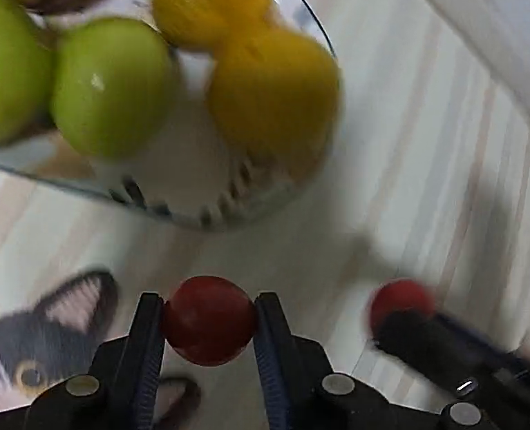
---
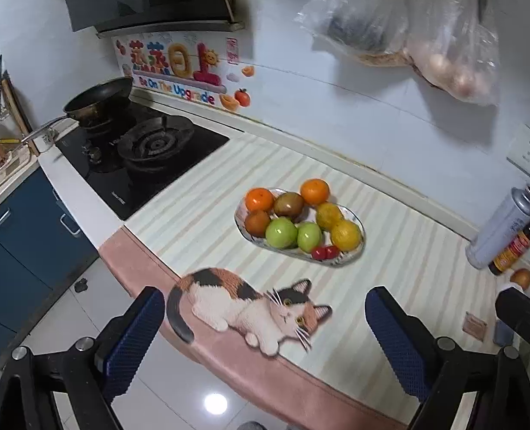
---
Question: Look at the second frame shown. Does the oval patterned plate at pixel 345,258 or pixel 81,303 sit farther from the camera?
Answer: Pixel 81,303.

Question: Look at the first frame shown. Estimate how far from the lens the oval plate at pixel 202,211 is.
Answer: 7.8 in.

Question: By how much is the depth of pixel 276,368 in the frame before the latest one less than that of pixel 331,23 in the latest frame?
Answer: 9.4 in.

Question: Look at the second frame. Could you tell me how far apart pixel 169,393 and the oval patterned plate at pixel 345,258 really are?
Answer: 40.7 in.

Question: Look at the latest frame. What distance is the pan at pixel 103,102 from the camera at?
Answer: 29.2 in.

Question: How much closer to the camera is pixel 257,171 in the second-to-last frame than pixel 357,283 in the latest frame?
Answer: 10.7 in.

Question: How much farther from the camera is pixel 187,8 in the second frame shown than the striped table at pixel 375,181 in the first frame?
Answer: 9.0 in.

